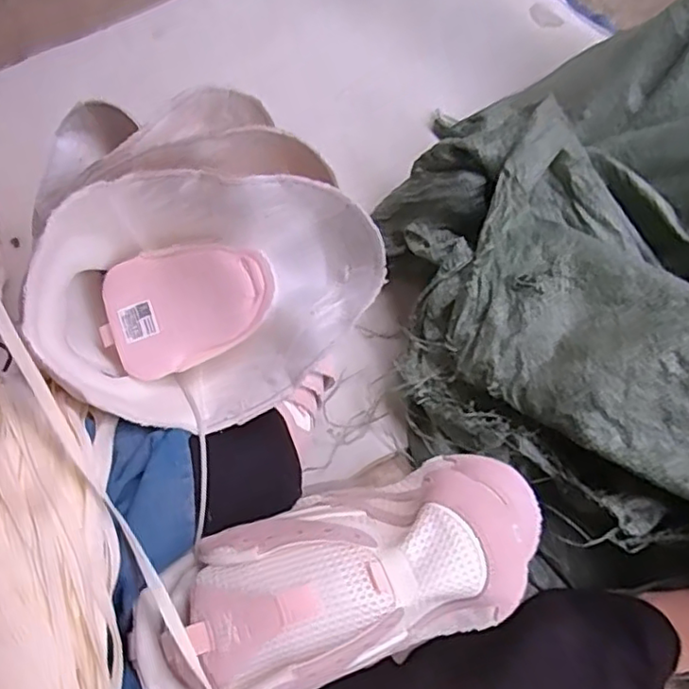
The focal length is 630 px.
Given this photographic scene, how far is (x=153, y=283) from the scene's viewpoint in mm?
417

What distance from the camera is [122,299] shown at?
424 millimetres

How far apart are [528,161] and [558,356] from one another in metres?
0.220

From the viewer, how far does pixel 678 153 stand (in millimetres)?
752

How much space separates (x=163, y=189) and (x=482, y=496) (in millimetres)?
265

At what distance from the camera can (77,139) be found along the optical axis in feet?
1.652

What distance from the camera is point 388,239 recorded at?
83.3cm

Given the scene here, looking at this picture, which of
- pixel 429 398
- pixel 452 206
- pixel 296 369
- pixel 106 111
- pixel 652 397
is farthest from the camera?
pixel 452 206

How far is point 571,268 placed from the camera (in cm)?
68.3

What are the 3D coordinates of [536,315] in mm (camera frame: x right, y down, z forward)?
(177, -29, 670)

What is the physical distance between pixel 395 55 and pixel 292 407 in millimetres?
579

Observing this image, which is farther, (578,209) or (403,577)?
(578,209)

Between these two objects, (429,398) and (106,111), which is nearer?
(106,111)

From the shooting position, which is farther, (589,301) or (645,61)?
(645,61)

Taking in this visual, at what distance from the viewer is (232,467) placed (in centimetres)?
40.4

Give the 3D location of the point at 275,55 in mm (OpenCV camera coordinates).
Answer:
(-111, -436, 947)

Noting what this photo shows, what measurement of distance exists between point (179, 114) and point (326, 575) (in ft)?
0.982

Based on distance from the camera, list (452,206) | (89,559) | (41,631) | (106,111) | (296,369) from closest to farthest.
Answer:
(41,631) < (89,559) < (296,369) < (106,111) < (452,206)

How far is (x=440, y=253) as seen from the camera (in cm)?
71.4

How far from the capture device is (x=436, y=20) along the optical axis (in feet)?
3.068

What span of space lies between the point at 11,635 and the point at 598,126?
79.1 cm

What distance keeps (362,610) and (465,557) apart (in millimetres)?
65

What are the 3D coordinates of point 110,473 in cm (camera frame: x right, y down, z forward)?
(-14.2, 7.8, 36.1)
